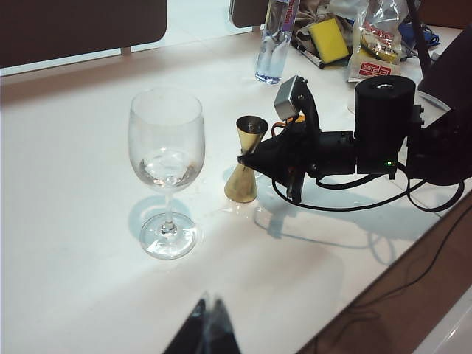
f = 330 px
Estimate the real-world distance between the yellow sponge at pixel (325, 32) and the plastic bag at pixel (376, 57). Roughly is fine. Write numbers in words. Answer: One hundred forty-nine millimetres
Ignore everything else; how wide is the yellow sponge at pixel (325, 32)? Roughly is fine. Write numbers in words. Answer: Seventy-one millimetres
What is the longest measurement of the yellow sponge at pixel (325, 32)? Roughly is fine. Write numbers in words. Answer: One hundred three millimetres
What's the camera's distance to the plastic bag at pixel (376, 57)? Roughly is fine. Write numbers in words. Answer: Eight hundred five millimetres
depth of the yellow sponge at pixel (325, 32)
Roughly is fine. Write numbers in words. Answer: Eight hundred sixty-six millimetres
